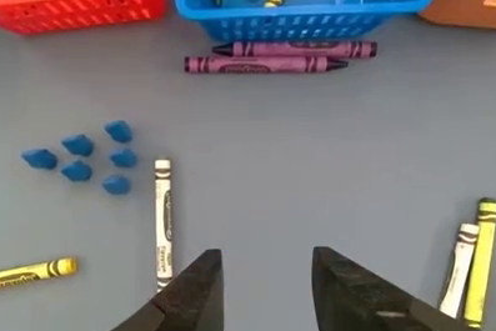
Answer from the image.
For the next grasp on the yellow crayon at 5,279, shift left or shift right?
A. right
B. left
B

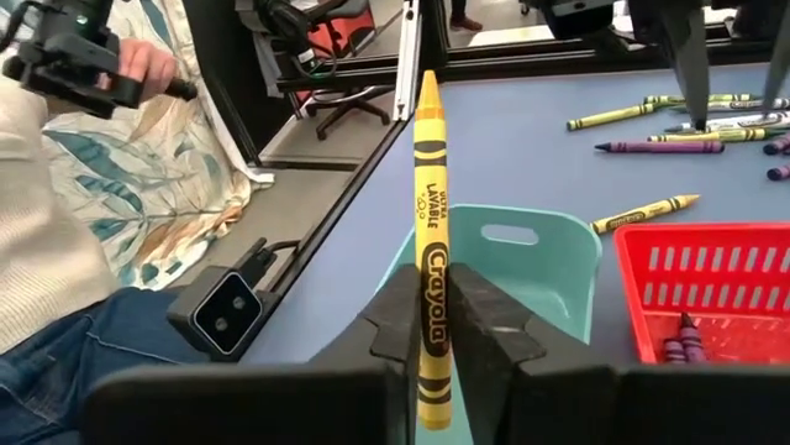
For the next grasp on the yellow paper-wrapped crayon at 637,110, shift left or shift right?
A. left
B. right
B

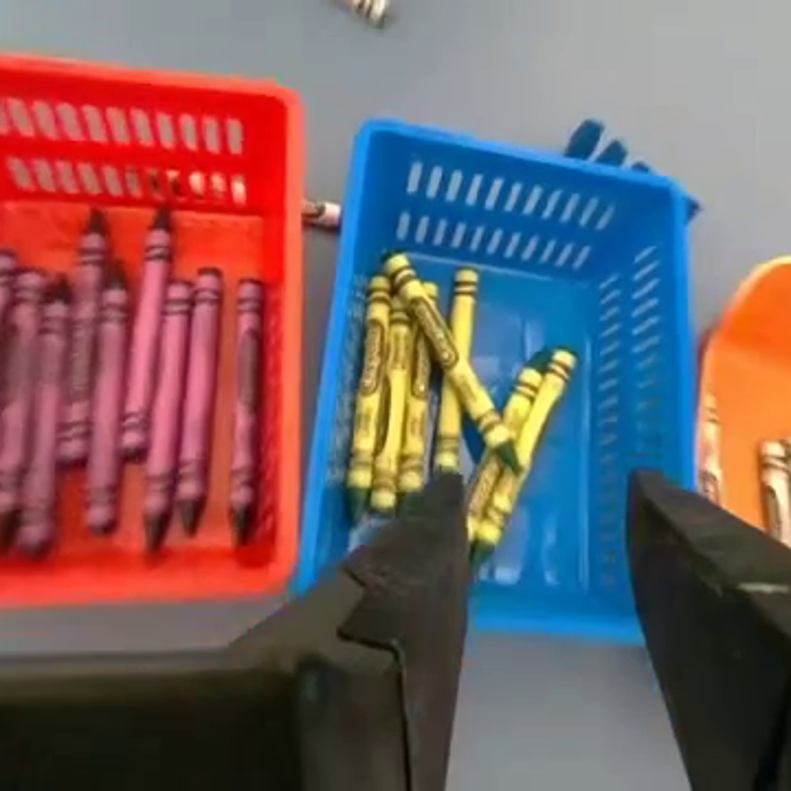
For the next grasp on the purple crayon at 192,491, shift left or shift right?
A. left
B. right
A

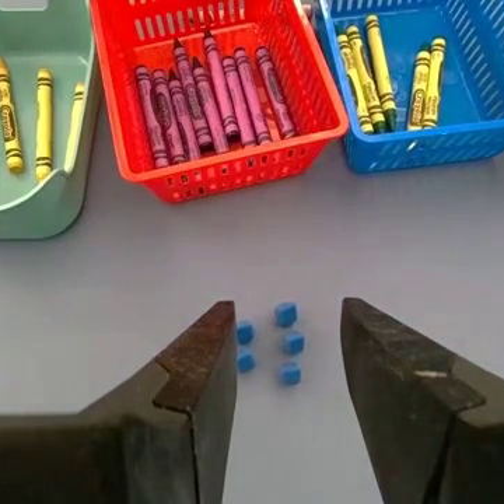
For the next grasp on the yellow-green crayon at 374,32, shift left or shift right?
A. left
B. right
B

